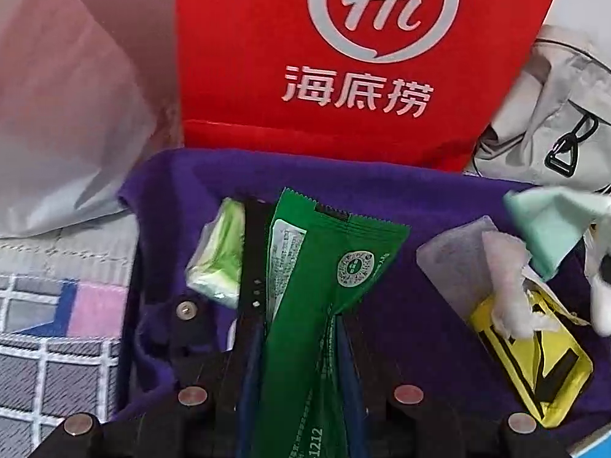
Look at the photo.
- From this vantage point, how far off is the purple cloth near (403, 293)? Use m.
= 0.244
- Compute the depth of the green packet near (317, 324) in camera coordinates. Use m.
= 0.113
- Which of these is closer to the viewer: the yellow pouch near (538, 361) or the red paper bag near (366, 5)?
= red paper bag
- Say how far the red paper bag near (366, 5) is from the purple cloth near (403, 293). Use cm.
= 18.1
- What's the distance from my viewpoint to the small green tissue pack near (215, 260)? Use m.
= 0.201
